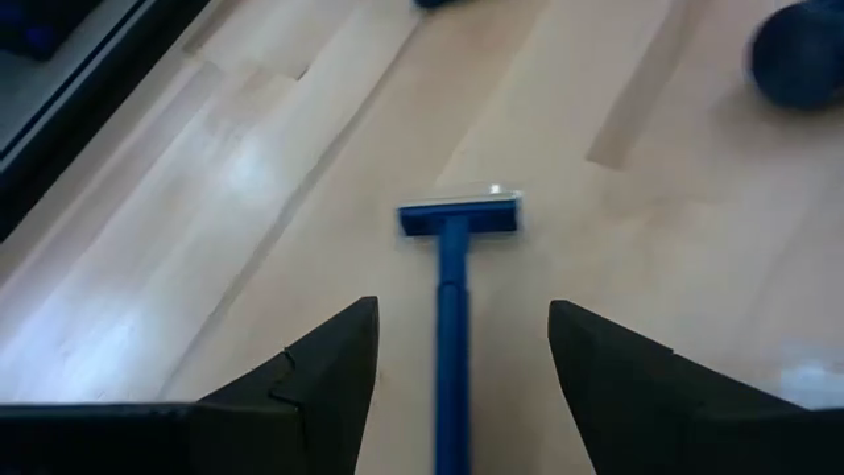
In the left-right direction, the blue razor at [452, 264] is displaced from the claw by 0.2 cm to the left.
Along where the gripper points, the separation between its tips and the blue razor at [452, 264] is 2.3 cm.
